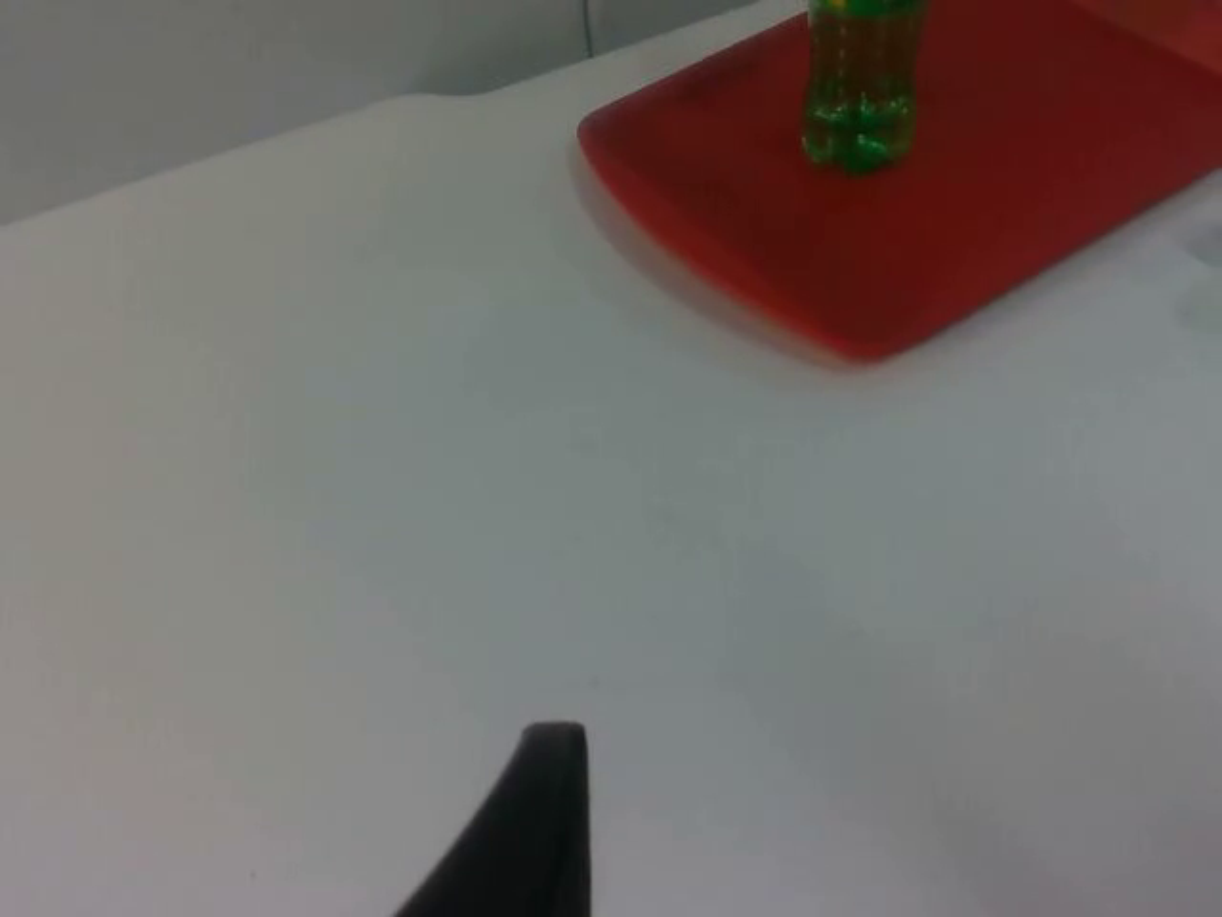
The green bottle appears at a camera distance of 0.620 m.
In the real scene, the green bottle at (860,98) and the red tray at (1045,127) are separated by 0.122 m, point to point.
